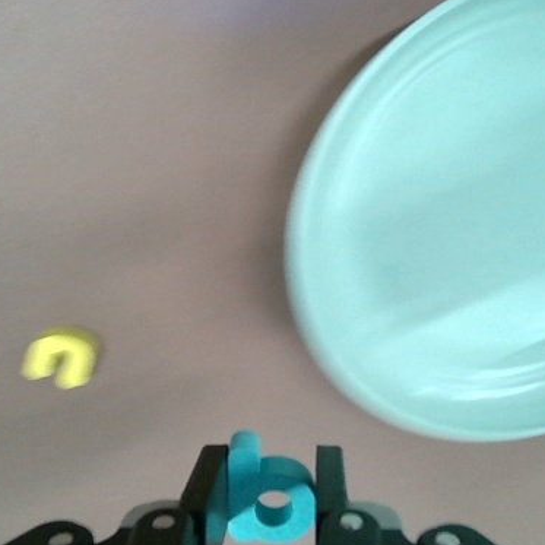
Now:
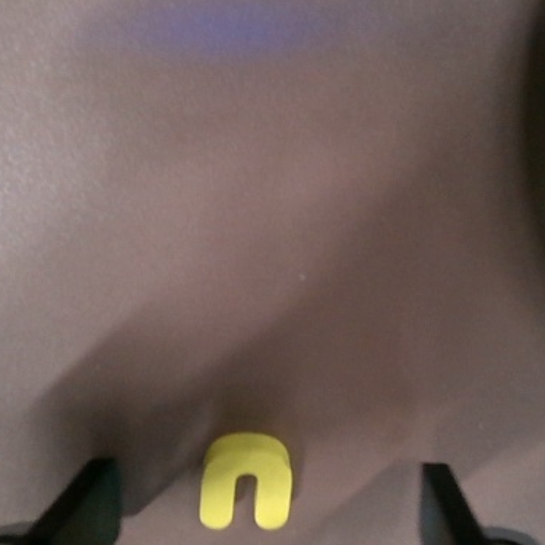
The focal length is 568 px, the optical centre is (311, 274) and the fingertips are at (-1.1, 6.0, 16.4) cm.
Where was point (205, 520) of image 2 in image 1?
[23, 374]
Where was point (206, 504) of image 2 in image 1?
[29, 364]
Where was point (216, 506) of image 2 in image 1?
[35, 367]
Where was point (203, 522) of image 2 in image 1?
[22, 375]
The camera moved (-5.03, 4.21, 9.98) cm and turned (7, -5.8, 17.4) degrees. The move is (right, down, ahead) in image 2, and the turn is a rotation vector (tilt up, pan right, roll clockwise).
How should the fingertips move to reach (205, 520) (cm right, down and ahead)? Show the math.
Match in image 1: (23, 374)
Lens distortion: small
Without the rotation = (23, 374) rotated by (-7, 5.8, -17.4) degrees = (134, 514)
Shift in x = 134 - 205 = -71 px
Pixels from centre = 134 - 311 = -177 px
Depth = (focal length × move right - pixels from centre × move ahead) / shift = (568 × (-5.03) - (-177) × 9.98) / (-71) = (-2857.04 - (-1766.46)) / (-71) = -1090.58 / (-71) = 15.4 cm
Right of the camera = (x - centre x) × depth / focal length = (205 - 311) × 15.4 / 568 = -2.9 cm
Down from the camera = (y - centre y) × depth / focal length = (520 - 274) × 15.4 / 568 = 6.7 cm
From the fingertips = (right, down, depth) - fingertips = (-2.9, 6.7, 15.4) - (-1.1, 6.0, 16.4) = (-1.8, 0.7, -1.0) cm
Between the fingers? yes
